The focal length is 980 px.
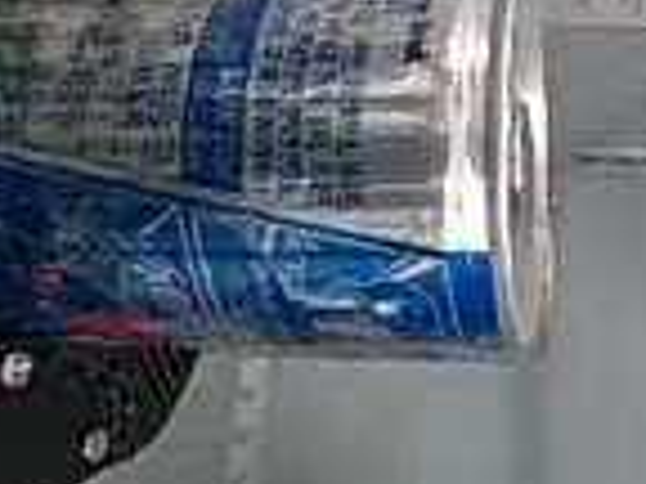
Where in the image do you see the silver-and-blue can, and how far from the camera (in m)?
[338,239], 0.129 m

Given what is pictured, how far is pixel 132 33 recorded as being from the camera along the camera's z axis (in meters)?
0.14

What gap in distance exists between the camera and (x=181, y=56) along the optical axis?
136 mm

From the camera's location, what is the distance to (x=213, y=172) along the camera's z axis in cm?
13.2

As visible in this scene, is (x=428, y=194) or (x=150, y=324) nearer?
(x=428, y=194)

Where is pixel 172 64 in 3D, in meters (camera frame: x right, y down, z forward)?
(-0.019, -0.024, 0.136)

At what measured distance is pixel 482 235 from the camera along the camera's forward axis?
123 mm

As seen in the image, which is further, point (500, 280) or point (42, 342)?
point (42, 342)

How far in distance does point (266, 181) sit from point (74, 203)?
0.083 ft

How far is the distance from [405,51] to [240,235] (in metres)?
0.03

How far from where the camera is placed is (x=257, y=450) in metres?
0.45

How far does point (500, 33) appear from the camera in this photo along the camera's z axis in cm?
12.5

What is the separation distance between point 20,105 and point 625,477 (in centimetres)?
34.8

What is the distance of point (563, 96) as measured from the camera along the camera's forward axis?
1.154ft

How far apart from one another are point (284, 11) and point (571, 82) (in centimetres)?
22.5

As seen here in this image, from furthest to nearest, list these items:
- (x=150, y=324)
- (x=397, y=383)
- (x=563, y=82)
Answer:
(x=397, y=383), (x=563, y=82), (x=150, y=324)

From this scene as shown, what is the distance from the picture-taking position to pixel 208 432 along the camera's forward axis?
16.88 inches

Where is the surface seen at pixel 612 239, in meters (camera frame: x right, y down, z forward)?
(0.133, 0.000, 0.435)
